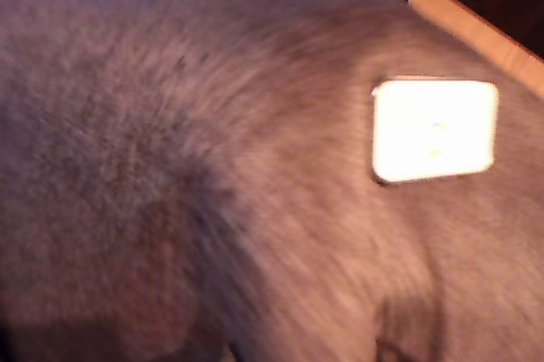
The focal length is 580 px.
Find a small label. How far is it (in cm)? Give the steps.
Location: (435, 123)
Edge pixels: (435, 79), (435, 177)
Size in pixels = 177 - 79 = 98 px
Actual size: about 2.2 cm
Distance = focal length * actual size / size in pixels = 580 * 2.2 / 98 = 13.0 cm
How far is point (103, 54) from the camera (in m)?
0.145
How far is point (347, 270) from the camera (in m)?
0.114
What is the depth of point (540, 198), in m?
0.145
